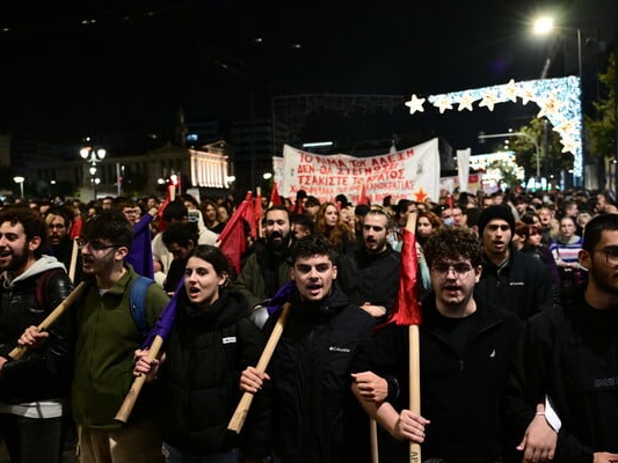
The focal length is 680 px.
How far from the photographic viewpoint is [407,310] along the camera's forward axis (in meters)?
3.52

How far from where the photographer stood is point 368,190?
13638 millimetres

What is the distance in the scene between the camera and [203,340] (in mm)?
4037

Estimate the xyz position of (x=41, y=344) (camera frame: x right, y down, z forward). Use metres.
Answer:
(-1.66, 0.70, 4.23)

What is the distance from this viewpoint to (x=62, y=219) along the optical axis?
837cm

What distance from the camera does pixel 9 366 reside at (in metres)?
4.22

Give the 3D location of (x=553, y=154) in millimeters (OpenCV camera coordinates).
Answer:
(18544, -5845, 51516)

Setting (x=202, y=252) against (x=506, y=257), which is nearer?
(x=202, y=252)

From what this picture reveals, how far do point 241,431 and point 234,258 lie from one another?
4387 millimetres

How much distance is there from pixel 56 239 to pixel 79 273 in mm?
1542

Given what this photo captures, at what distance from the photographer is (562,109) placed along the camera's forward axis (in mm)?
16552

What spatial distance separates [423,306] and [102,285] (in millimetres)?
2095

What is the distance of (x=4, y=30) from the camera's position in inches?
603

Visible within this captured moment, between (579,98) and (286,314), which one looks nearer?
(286,314)

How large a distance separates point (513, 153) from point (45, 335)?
2967 inches

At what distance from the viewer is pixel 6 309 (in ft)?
14.7

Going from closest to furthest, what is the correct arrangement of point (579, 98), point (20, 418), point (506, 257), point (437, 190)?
1. point (20, 418)
2. point (506, 257)
3. point (437, 190)
4. point (579, 98)

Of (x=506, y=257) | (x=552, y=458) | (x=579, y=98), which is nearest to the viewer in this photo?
(x=552, y=458)

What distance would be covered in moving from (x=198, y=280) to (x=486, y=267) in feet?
8.06

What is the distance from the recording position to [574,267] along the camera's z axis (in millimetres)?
7570

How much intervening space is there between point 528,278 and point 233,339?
255 centimetres

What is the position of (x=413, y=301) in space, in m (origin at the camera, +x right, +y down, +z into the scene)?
(0.54, 0.37, 3.55)

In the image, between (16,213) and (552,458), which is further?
(16,213)
